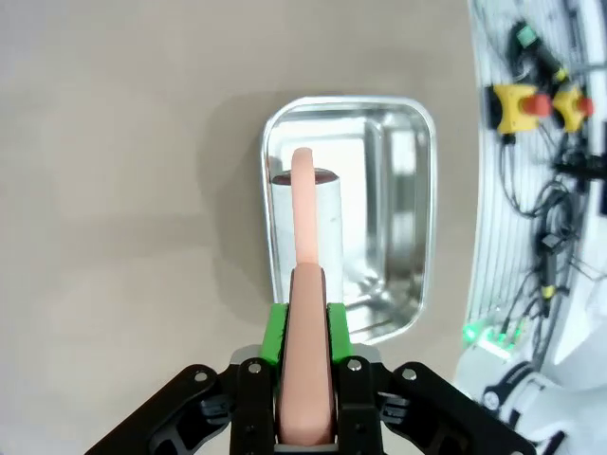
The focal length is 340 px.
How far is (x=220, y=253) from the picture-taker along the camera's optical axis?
10.36 inches

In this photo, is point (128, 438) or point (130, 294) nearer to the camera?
point (128, 438)

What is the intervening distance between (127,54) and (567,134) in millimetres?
835

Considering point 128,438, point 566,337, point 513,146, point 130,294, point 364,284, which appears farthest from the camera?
point 566,337

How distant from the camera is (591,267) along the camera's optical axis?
2.344 feet

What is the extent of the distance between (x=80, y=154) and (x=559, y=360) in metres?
1.210

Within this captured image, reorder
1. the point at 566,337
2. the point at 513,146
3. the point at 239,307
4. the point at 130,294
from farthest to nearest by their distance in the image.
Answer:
the point at 566,337, the point at 513,146, the point at 239,307, the point at 130,294

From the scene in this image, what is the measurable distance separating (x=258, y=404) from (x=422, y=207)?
8.21 inches

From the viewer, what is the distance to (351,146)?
0.901ft

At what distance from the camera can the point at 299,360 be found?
0.358 ft

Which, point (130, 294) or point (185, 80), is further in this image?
point (130, 294)

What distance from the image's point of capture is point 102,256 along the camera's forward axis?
0.757 feet

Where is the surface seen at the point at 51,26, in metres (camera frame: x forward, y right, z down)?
(0.169, -0.184, -0.151)

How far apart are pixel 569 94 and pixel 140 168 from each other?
2.470ft

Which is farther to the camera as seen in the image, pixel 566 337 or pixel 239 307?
pixel 566 337

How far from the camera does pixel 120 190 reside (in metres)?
0.224

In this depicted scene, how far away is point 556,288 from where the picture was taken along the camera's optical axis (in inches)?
26.12

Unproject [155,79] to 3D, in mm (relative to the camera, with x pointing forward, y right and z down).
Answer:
(212, -104, -109)

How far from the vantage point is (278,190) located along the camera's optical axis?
0.657ft

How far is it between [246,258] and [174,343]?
9.7 cm

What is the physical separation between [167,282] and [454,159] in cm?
28.9

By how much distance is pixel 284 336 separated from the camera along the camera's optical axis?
126 millimetres

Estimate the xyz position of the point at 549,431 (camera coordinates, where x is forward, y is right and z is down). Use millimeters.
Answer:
(403, 417, 337)
